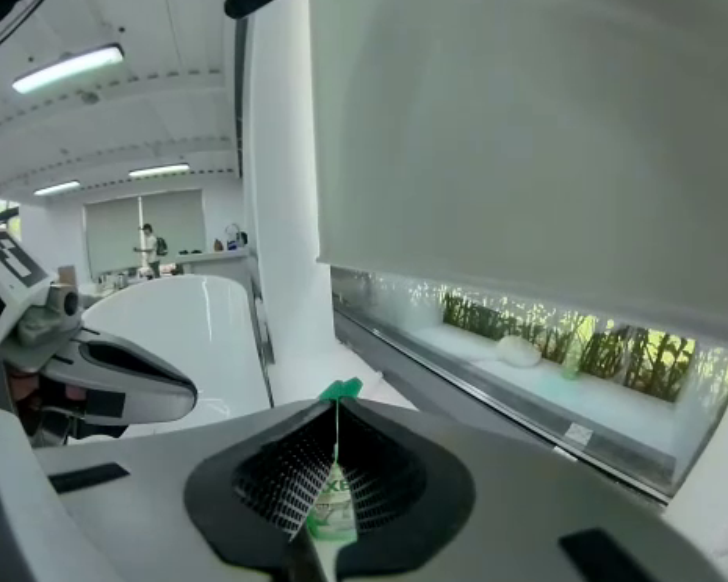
What's the distance from my viewpoint to the surface at (218, 105)?
A. 35.0 in B. 112.7 in C. 76.3 in D. 51.7 in
Answer:
B.
What's the distance from my viewpoint to the surface at (370, 161)?
A. 26.0 in B. 8.8 in C. 15.2 in
Answer:
C.
What's the distance from my viewpoint to the surface at (523, 124)?
A. 13.0 in B. 1.4 in C. 3.0 in D. 6.2 in
Answer:
D.
What's the distance from my viewpoint to the surface at (276, 229)?
A. 109.7 in B. 54.3 in C. 26.8 in
Answer:
C.
